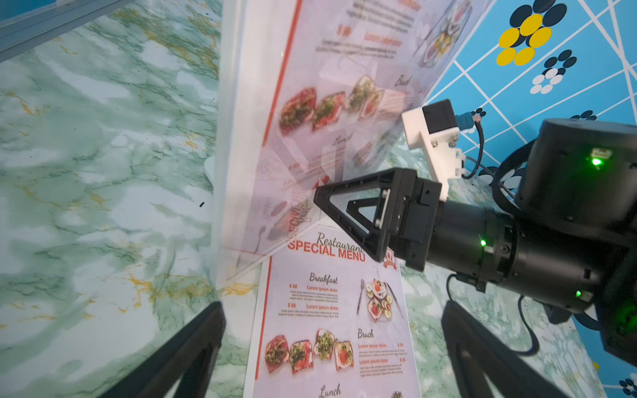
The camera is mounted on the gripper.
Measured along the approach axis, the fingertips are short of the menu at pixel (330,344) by 3.2 inches.
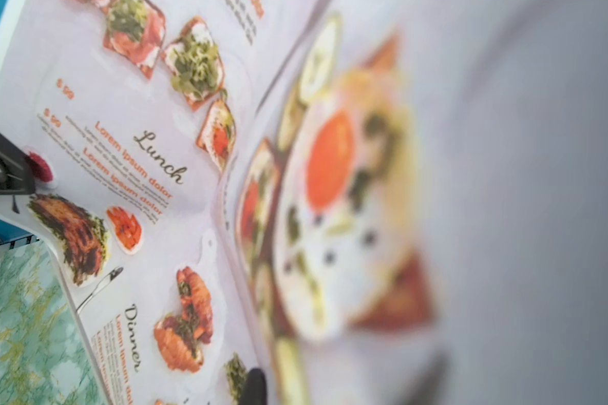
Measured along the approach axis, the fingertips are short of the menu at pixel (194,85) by 3.5 inches.
